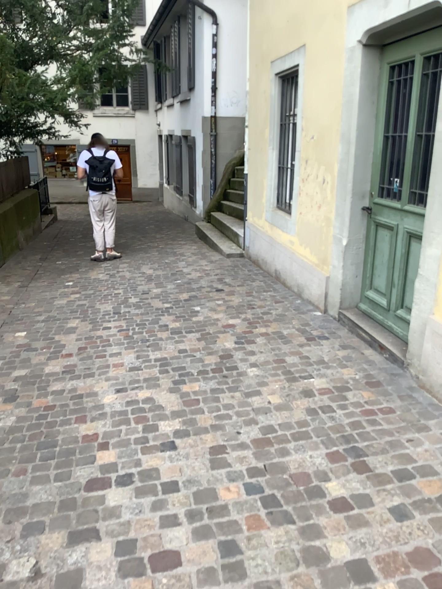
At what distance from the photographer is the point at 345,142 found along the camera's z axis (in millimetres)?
3748

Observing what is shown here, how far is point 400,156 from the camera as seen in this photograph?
3301mm

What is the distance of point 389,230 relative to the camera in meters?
3.55

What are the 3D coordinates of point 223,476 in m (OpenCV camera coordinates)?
(0.01, 0.84, 2.16)

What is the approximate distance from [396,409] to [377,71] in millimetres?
2400

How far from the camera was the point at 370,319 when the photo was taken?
384 centimetres

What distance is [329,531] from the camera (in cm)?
183

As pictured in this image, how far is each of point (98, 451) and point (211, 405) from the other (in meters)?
0.69

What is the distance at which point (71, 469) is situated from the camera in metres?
2.28

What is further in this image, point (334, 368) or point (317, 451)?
point (334, 368)

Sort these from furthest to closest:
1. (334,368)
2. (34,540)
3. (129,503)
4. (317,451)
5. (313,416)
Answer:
(334,368), (313,416), (317,451), (129,503), (34,540)

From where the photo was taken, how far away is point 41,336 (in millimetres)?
4043

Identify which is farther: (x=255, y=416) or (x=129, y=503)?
(x=255, y=416)

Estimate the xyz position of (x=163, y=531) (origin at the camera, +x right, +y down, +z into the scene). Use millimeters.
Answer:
(-218, 938, 1870)

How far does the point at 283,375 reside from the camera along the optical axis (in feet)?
10.3

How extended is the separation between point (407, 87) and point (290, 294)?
87.0 inches

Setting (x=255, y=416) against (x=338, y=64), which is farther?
(x=338, y=64)

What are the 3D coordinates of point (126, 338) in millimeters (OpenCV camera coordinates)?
(-744, 400, 3867)

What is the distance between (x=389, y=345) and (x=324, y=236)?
3.82ft

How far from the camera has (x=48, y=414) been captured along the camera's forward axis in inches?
110

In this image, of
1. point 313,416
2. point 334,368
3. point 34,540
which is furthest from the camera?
point 334,368

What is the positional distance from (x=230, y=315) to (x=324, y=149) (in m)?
1.63

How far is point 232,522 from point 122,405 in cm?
116
